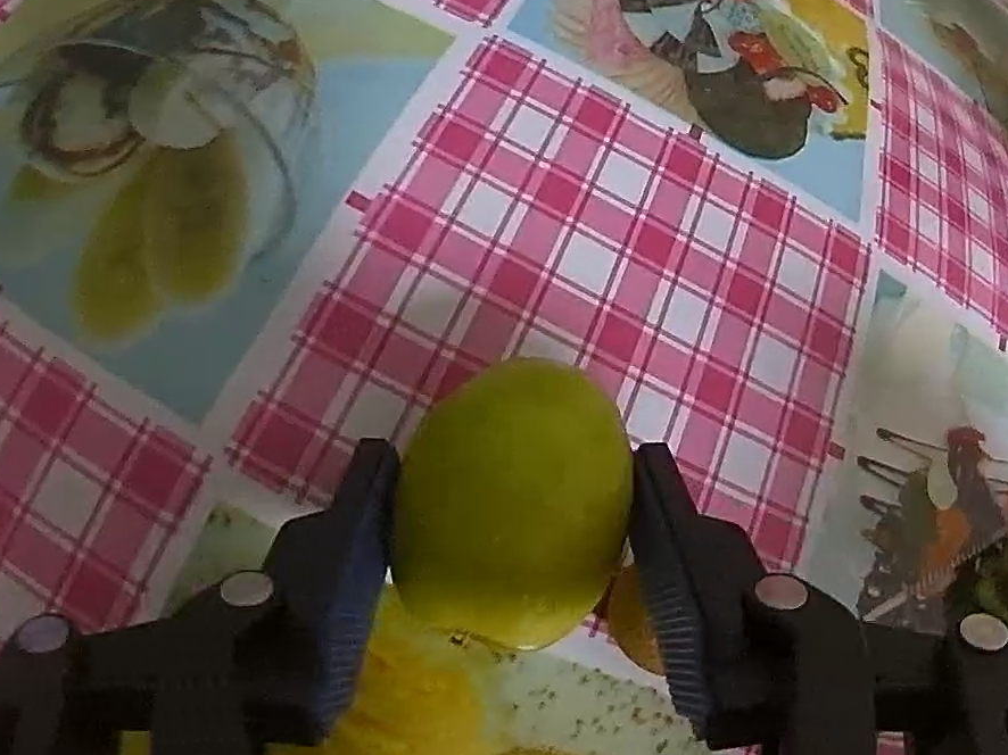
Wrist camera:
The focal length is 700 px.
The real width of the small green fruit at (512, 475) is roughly 3.6 centimeters.
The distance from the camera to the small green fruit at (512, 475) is 9.7 centimeters.
